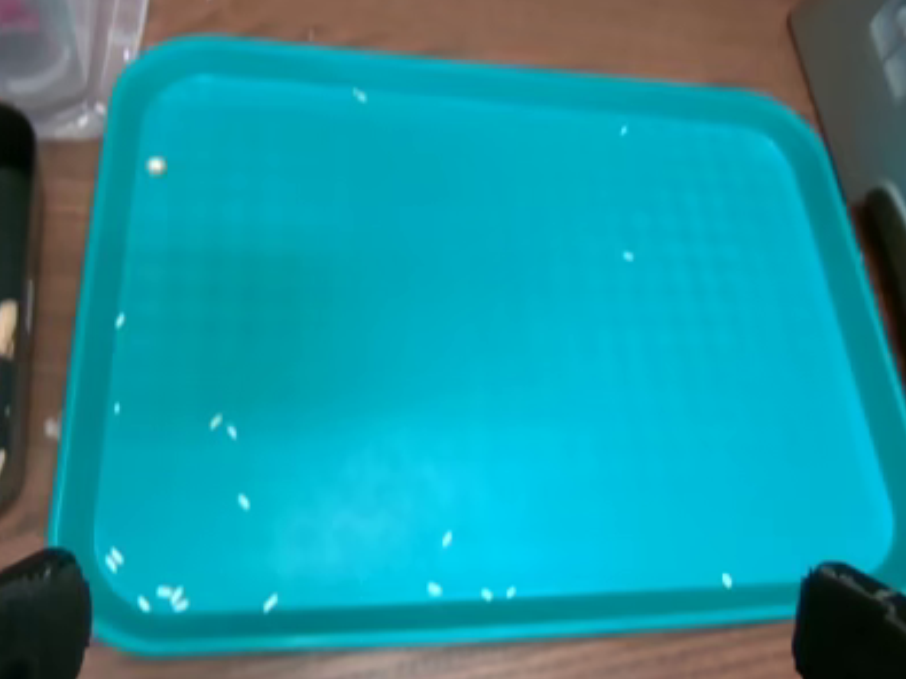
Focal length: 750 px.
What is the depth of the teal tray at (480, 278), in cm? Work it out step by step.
Actual span ≈ 41.1 cm
Edge pixels: (74, 352), (874, 314)
Span in pixels = √((874 - 74)² + (352 - 314)²) = 801 px
Distance from the camera = focal length · actual span / span in pixels = 750 · 41.1 / 801 = 38.5 cm
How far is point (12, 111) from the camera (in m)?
0.322
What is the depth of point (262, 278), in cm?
36.2
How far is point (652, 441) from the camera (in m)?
0.371
